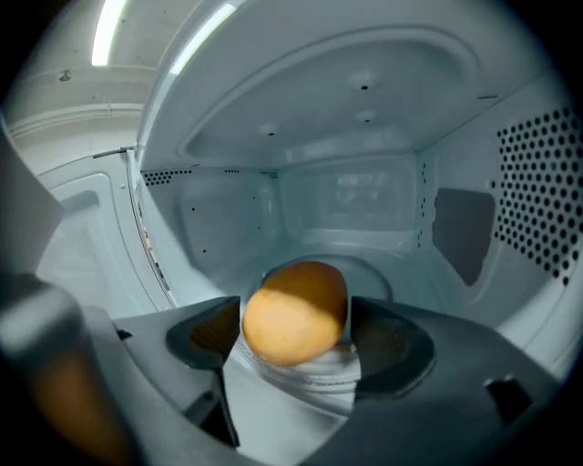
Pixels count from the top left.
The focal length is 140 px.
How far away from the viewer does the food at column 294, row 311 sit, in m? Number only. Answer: 0.07
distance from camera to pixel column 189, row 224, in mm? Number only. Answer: 153
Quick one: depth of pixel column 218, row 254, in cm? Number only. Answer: 20
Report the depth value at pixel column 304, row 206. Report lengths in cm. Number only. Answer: 31
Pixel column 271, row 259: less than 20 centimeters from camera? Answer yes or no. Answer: No
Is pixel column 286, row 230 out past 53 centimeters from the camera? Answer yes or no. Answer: No
